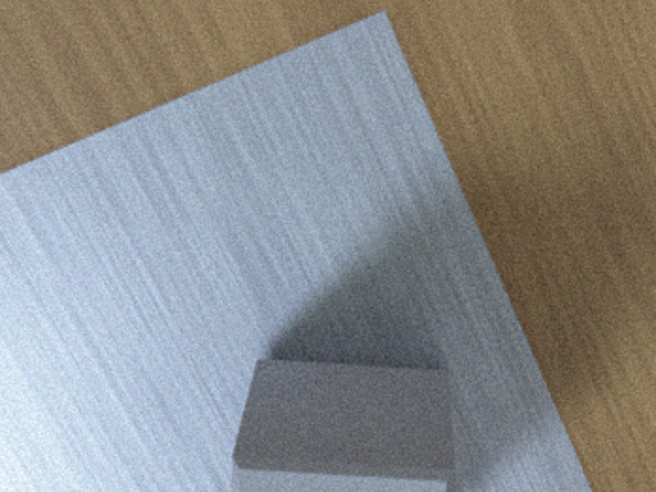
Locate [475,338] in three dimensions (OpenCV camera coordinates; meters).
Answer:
(0.028, 0.017, 0.211)

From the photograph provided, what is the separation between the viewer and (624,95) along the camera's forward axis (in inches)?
7.58

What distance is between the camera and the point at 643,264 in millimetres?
204

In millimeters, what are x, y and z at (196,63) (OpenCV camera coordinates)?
(-23, -32, 195)

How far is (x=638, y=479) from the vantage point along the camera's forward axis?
0.221 m

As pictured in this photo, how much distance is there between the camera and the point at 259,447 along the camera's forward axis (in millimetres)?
186

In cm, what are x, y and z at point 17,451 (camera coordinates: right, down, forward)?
(-6.1, 4.0, 22.7)

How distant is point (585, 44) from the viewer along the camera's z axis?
19.0cm

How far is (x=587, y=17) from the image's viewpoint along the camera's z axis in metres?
0.188

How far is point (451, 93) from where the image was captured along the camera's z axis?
19.4cm

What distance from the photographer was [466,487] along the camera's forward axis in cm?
22.4

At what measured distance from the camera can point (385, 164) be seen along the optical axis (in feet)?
0.655
